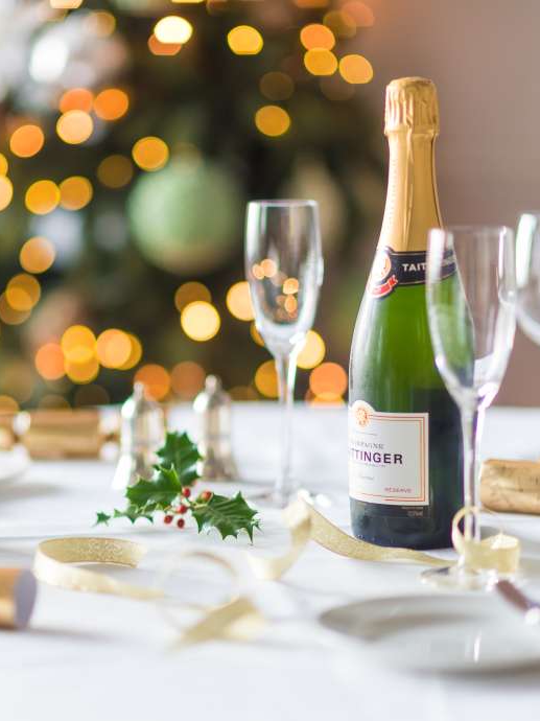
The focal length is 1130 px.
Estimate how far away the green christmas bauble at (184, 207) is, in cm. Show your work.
Endpoints: (184, 155), (184, 273)
True span ≈ 22.3 cm
Span in pixels = 273 − 155 = 118 px
Distance from the camera = focal length × true span / span in pixels = 1130 × 22.3 / 118 = 213.6 cm
